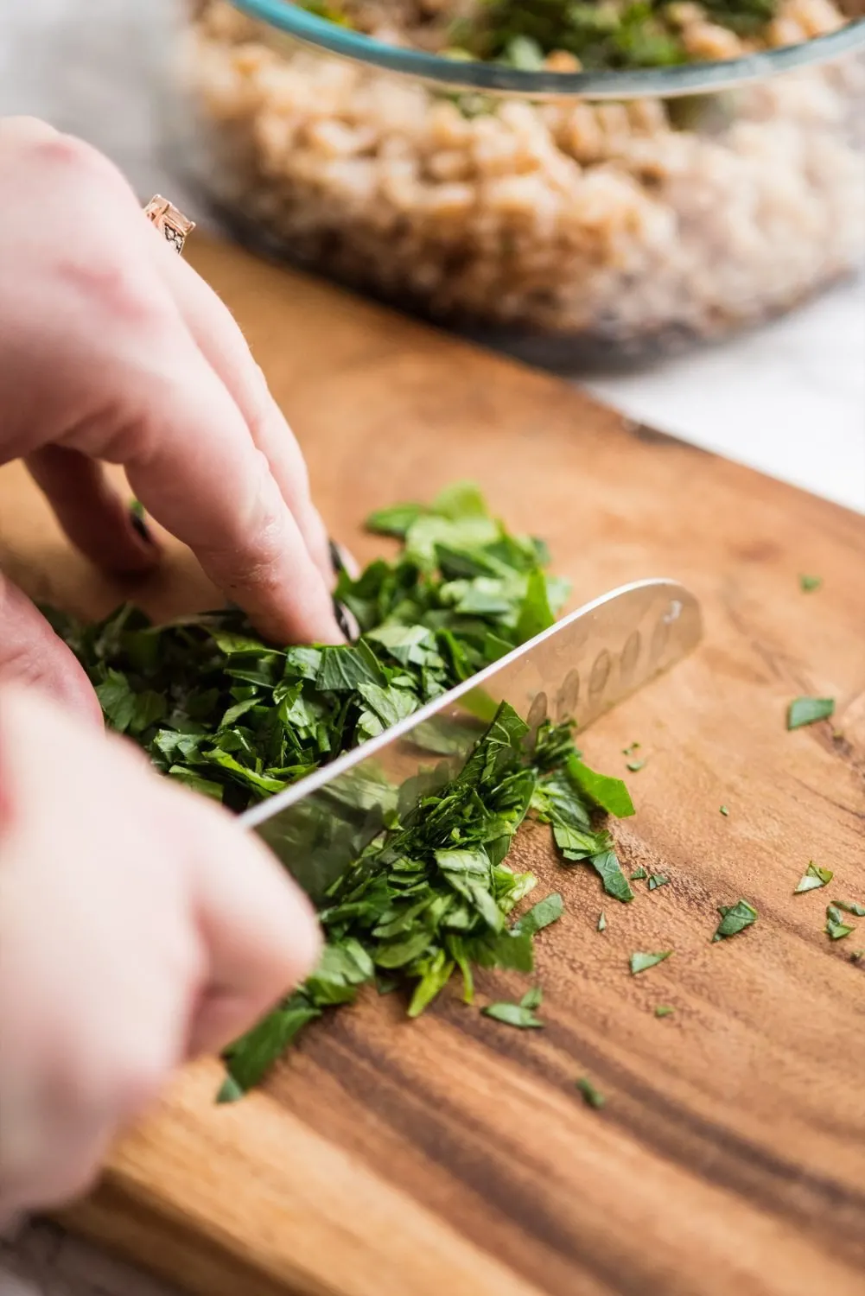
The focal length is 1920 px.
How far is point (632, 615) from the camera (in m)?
0.487
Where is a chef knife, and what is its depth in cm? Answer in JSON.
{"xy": [463, 715], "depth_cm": 45.0}
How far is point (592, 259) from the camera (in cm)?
58.5
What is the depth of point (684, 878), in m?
0.463
